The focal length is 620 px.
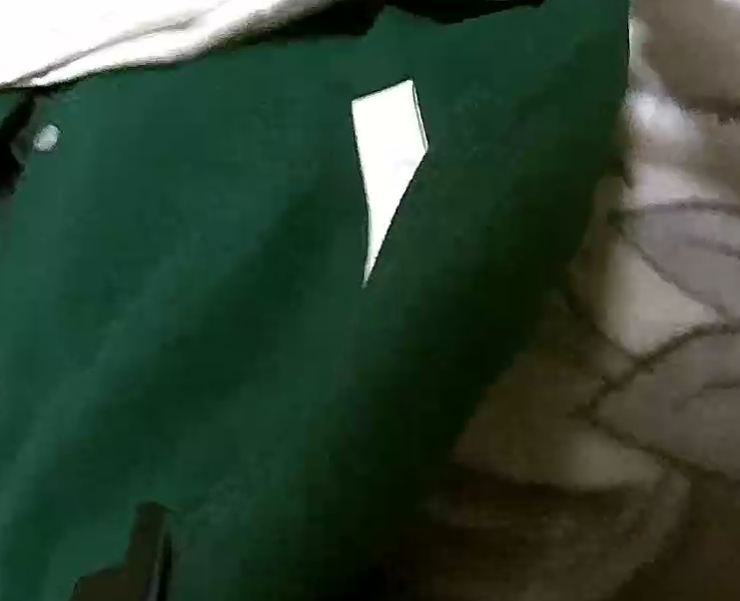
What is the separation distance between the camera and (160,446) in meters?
0.198

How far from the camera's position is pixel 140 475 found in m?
0.197

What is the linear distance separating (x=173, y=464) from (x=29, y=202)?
0.149 m

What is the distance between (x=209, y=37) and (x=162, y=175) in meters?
0.069

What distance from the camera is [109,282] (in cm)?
22.7

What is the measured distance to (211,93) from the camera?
0.252 metres

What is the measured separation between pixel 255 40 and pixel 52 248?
0.424 feet

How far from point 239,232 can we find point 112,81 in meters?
0.124

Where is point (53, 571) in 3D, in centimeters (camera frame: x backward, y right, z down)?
(-18.8, -11.2, 10.0)

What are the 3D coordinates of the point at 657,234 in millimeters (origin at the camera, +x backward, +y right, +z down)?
(-196, 100, -24)

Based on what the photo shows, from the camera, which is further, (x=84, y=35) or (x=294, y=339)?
(x=84, y=35)

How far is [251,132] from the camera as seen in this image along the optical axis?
0.773ft

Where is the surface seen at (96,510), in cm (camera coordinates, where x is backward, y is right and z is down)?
(-19.4, -9.5, 7.5)

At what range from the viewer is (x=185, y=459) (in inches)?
7.78

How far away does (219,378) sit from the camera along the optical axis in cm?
20.3

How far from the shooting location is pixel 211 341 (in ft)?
0.668

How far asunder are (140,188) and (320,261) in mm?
87

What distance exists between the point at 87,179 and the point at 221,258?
0.085 m

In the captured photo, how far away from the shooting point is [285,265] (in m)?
0.211

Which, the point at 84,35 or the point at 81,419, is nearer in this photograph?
the point at 81,419
